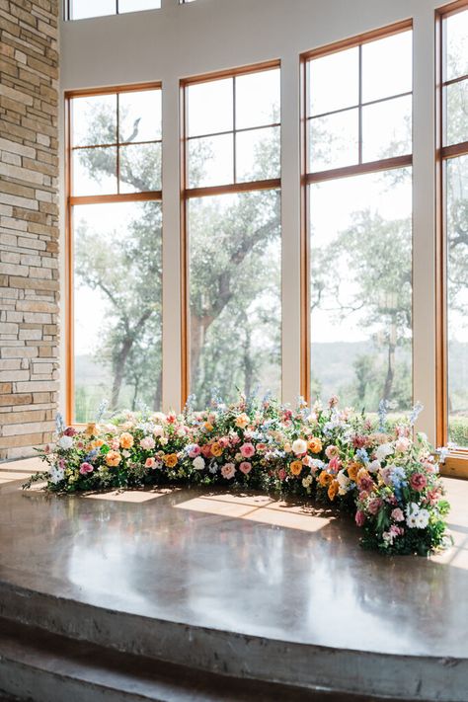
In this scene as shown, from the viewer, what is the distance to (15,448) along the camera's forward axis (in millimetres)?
6656

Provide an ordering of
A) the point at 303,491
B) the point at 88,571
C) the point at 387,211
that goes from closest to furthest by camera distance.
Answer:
the point at 88,571 < the point at 303,491 < the point at 387,211

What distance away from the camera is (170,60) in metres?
7.13

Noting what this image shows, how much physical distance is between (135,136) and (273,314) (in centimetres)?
261

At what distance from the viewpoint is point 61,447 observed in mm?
5070

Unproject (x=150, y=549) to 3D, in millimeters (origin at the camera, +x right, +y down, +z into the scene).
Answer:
(-455, 1082, 3537)

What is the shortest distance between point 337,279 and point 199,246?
1636 mm

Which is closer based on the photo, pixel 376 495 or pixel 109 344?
pixel 376 495

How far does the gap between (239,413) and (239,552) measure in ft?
6.37

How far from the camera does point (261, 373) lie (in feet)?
22.5

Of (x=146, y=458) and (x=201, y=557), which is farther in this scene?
(x=146, y=458)

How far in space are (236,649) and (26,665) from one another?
854 millimetres

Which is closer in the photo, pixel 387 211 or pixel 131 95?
pixel 387 211

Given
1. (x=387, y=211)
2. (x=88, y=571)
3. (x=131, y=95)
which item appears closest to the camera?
(x=88, y=571)

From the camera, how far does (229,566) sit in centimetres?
324

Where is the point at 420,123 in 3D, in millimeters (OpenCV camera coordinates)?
(1653, -2016, 5762)

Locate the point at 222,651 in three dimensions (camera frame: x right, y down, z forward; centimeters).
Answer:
(-4, 115, 248)

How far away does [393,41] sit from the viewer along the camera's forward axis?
19.9ft

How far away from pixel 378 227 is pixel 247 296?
156 cm

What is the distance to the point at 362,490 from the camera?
3.71m

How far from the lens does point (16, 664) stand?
2.61 m

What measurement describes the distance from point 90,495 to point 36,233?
3235 millimetres

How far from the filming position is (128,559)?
11.0 feet
